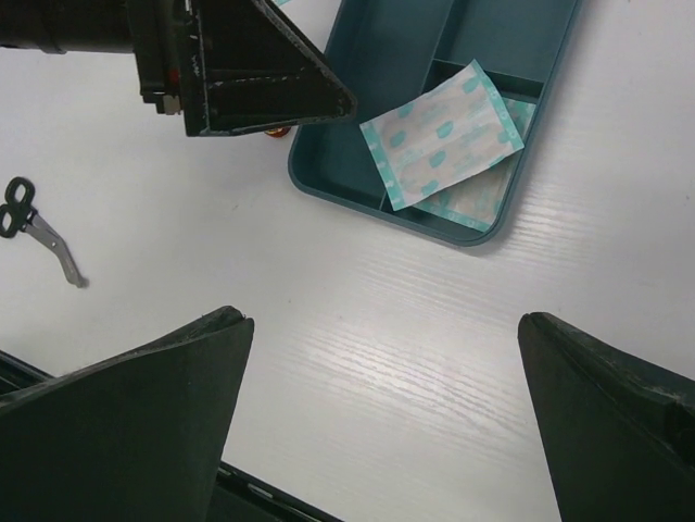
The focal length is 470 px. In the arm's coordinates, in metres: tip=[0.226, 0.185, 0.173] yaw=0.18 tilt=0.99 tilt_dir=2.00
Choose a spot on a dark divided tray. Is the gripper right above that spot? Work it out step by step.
Dark divided tray: pixel (403, 42)
Going straight down, the gripper lands at: (477, 305)
Offset right in the image ~ -0.051 m
Offset up in the image ~ 0.185 m
Image right, in the arm's axes = (cos(yaw), sin(yaw)) = (cos(0.18), sin(0.18)) = (0.984, 0.179)
Image up, in the arm's axes = (-sin(yaw), cos(yaw)) = (-0.179, 0.984)
Move = offset right * image right + offset up * image up = -0.051 * (0.984, 0.179) + 0.185 * (-0.179, 0.984) = (-0.083, 0.173) m
Goal = tip + move = (0.226, 0.185) + (-0.083, 0.173) = (0.143, 0.358) m
Length of the move = sqrt((-0.083)**2 + 0.173**2) = 0.192 m
Lined up (within 0.02 m)? 0.192 >= 0.02, so no
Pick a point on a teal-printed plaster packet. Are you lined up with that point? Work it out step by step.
Teal-printed plaster packet: pixel (438, 140)
Going straight down, the gripper lands at: (477, 305)
Offset right in the image ~ -0.018 m
Offset up in the image ~ 0.102 m
Image right, in the arm's axes = (cos(yaw), sin(yaw)) = (cos(0.18), sin(0.18)) = (0.984, 0.179)
Image up, in the arm's axes = (-sin(yaw), cos(yaw)) = (-0.179, 0.984)
Move = offset right * image right + offset up * image up = -0.018 * (0.984, 0.179) + 0.102 * (-0.179, 0.984) = (-0.036, 0.097) m
Goal = tip + move = (0.226, 0.185) + (-0.036, 0.097) = (0.190, 0.282) m
Length of the move = sqrt((-0.036)**2 + 0.097**2) = 0.103 m
Lined up (within 0.02 m)? 0.103 >= 0.02, so no
